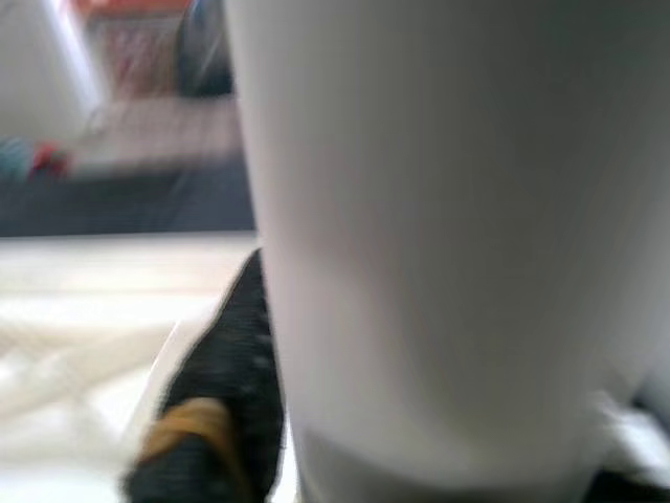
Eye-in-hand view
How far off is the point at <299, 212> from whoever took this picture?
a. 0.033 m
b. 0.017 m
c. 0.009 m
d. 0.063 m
d. 0.063 m

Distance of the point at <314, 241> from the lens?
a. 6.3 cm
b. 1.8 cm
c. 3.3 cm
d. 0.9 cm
a. 6.3 cm

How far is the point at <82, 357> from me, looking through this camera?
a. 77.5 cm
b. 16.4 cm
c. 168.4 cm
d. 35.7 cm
d. 35.7 cm

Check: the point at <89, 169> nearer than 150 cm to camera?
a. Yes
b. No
a. Yes

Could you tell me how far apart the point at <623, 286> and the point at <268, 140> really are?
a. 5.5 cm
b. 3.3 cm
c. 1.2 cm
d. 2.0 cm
a. 5.5 cm

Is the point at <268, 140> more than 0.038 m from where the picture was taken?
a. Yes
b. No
a. Yes

